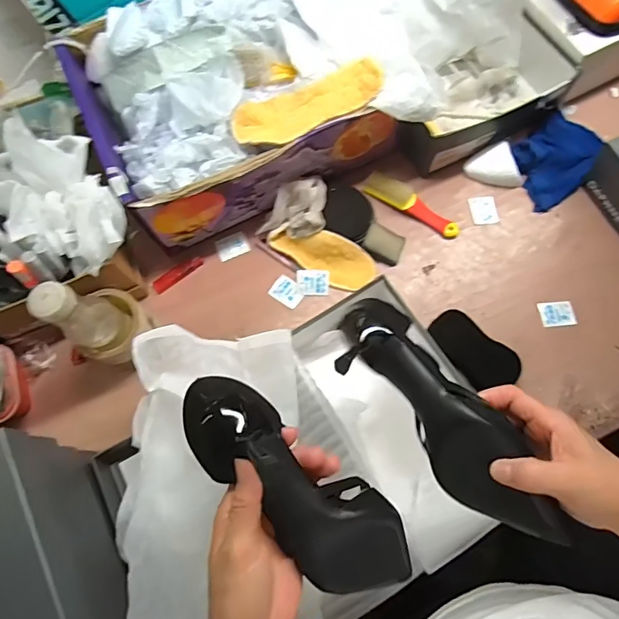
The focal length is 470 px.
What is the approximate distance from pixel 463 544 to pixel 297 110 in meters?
0.540

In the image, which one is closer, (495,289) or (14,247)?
(14,247)

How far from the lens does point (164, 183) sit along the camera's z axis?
1.932 ft

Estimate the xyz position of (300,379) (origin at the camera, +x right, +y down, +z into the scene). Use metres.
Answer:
(-0.009, 0.081, 0.554)

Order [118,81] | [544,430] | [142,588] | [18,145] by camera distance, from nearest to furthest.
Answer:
[544,430] < [142,588] < [18,145] < [118,81]

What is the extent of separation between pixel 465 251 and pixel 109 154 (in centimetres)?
49.9

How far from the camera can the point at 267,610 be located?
0.316m

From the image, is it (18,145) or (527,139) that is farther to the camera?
(527,139)

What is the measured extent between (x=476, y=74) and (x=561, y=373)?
0.492 m

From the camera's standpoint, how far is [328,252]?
0.677 meters

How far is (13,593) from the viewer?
41.8cm

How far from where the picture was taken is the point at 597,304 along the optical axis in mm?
646

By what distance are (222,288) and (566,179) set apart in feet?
1.769

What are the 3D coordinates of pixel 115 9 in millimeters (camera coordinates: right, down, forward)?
(-259, -405, 643)

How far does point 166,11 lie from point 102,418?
0.554 m

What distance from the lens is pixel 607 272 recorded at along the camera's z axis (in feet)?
2.157

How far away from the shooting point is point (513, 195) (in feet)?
2.309

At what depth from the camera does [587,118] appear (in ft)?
2.457

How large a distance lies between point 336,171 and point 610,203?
0.401 meters

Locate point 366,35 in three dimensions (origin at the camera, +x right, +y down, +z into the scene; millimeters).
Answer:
(75, -355, 604)

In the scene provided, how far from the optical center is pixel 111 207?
1.849 feet

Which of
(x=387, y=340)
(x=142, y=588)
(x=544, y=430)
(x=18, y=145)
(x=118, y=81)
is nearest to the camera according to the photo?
(x=544, y=430)

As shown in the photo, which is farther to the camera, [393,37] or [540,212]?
[540,212]
